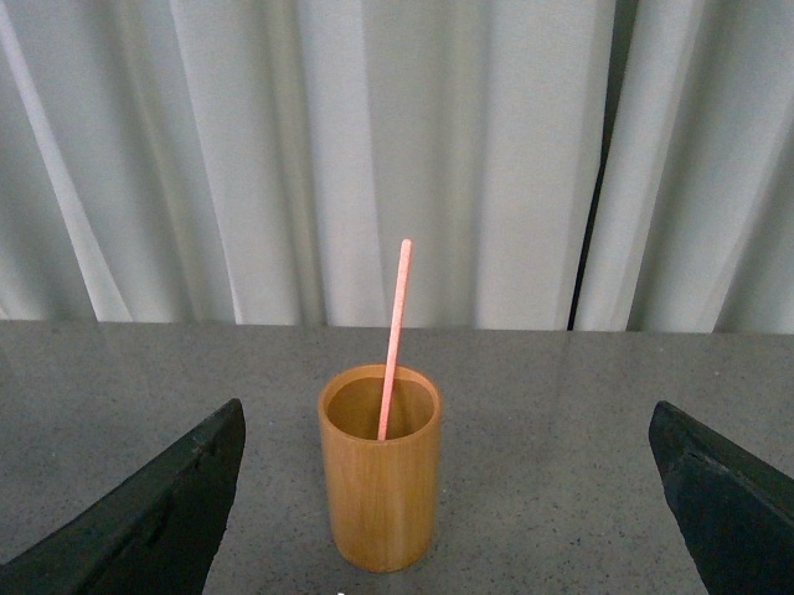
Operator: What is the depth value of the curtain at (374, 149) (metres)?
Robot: It's about 0.522m away.
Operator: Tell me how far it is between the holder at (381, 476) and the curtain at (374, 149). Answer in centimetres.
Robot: Approximately 34.7cm.
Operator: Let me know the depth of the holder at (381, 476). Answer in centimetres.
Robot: Its depth is about 30.5cm.
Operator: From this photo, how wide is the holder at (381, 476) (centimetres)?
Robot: I'd put it at 7.4cm.
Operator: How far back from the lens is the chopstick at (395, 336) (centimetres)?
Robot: Roughly 35.0cm.
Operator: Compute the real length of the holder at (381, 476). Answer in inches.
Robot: Best guess, 5.8in.
